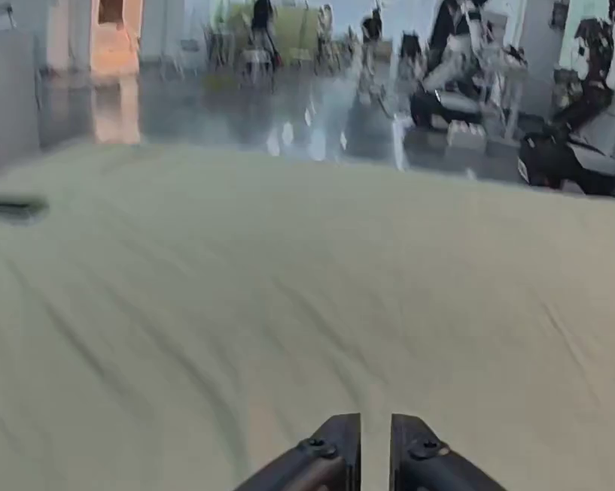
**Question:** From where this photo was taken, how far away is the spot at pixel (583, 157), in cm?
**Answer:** 229.1 centimeters

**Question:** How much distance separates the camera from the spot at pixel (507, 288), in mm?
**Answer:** 557 millimeters

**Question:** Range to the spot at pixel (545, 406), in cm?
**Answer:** 35.9 centimeters

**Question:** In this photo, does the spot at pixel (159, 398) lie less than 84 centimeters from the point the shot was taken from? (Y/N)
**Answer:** Y

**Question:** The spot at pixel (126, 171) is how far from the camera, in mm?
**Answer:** 874 millimeters

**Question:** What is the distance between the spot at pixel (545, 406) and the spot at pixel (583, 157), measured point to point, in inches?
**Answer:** 100.9 inches

